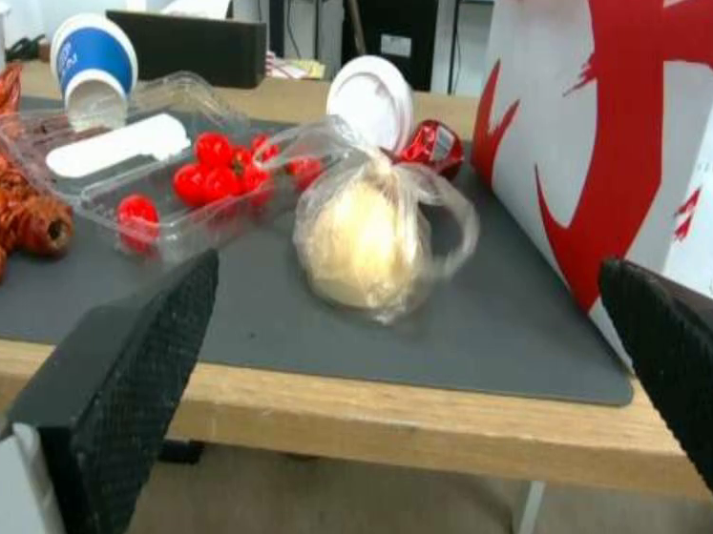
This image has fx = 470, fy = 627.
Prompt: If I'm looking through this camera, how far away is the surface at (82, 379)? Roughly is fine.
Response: Approx. 8 centimeters

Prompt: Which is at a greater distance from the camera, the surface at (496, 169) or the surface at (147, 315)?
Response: The surface at (496, 169)

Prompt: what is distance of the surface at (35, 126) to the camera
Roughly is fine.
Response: Approx. 40 centimeters

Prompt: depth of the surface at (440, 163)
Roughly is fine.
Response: Approx. 44 centimeters

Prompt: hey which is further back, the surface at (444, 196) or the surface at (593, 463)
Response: The surface at (444, 196)

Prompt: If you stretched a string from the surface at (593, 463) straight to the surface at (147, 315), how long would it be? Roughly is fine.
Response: Approx. 23 centimeters

